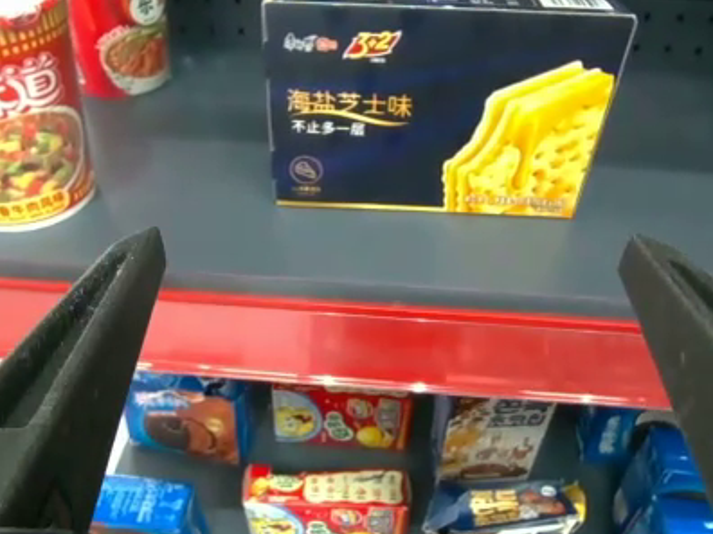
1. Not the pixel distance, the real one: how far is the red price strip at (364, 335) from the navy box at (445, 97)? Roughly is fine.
110 mm
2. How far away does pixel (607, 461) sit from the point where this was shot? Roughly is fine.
Pixel (607, 461) sits about 605 mm away.
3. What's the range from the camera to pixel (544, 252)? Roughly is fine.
280 mm.
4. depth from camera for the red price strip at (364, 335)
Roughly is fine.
Estimated at 253 mm.
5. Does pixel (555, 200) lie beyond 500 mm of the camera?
no
